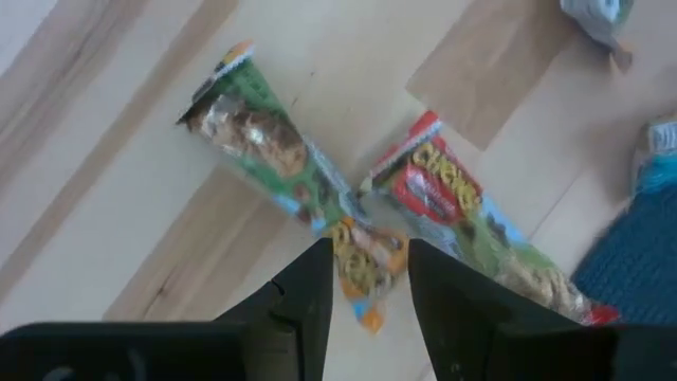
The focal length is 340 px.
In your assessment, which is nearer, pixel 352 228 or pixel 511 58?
pixel 352 228

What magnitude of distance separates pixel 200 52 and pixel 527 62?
144mm

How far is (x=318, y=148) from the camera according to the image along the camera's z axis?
148 mm

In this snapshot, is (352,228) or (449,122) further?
(449,122)

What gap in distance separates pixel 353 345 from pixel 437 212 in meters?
0.07

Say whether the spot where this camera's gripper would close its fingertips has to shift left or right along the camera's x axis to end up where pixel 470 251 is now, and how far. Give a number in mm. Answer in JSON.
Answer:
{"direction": "right", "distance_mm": 42}

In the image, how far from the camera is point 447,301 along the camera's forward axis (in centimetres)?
7.6

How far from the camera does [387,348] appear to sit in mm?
156

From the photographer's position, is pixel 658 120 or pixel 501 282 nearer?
pixel 501 282

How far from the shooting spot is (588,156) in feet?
0.52

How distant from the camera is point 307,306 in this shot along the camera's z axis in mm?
64

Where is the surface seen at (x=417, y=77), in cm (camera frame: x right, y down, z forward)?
(3.4, -5.0, 15.1)

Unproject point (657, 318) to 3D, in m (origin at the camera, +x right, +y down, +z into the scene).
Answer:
(0.154, 0.061, 0.165)

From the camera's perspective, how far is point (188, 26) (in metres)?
0.14

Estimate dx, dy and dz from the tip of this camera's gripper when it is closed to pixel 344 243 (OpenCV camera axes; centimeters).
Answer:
(-0.9, 0.0, 1.6)

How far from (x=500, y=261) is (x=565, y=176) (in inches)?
2.30

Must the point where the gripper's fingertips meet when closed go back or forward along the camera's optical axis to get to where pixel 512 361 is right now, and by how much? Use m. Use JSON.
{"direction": "back", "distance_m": 0.056}

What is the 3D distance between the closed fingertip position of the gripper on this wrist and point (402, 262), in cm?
2.9

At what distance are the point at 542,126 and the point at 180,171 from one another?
0.531 feet

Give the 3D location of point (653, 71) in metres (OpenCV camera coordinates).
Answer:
(0.147, -0.057, 0.160)

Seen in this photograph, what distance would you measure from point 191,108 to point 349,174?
0.07 m

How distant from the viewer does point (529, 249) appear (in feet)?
0.47

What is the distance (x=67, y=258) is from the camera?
0.14 metres

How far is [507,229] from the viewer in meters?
0.14

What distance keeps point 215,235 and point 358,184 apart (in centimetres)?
6.5
